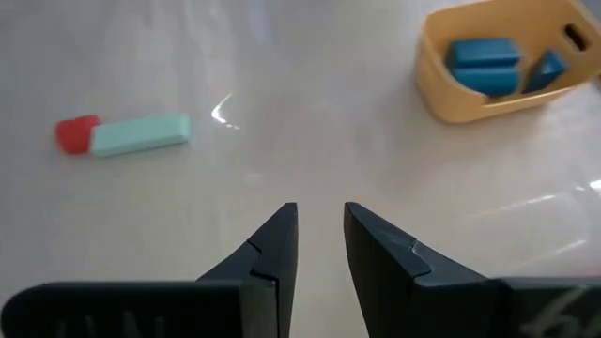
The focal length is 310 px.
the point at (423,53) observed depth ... 11 inches
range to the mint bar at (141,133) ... 12 inches
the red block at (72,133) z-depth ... 11 inches
